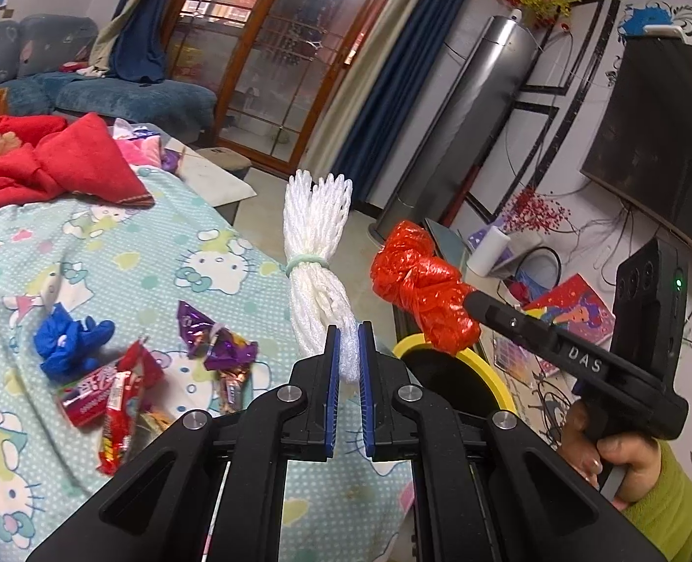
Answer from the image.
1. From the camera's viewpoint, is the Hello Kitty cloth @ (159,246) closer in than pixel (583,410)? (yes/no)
No.
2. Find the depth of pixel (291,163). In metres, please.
2.246 m.
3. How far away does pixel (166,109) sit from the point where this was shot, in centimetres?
127.9 cm.
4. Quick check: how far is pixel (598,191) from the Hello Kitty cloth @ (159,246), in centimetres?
134.2 cm.
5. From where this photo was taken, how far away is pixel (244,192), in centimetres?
86.2 cm.
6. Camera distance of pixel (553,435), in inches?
21.5 in.
